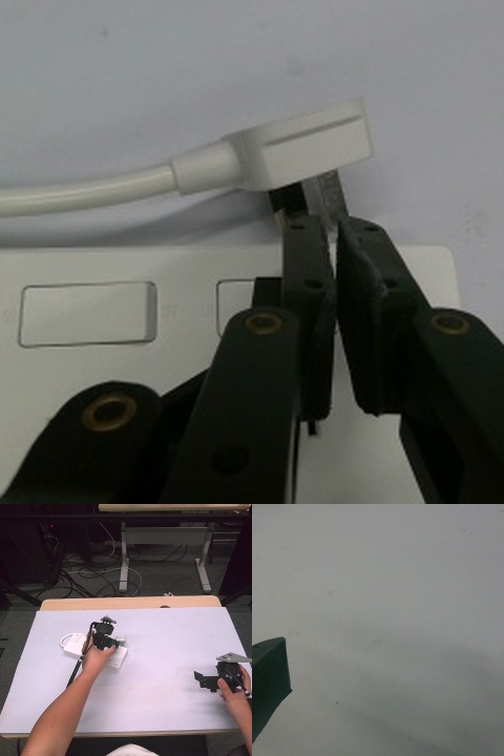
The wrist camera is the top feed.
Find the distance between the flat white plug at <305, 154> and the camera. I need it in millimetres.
Looks like 112 millimetres.
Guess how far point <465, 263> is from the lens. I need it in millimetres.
The depth is 141 millimetres.
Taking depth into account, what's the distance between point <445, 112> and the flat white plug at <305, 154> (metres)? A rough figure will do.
Best guess: 0.07 metres.
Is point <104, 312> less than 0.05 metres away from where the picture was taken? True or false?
false
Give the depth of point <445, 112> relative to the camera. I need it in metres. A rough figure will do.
0.15 metres, roughly.
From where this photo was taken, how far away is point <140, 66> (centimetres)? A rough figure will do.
Close to 15 centimetres.
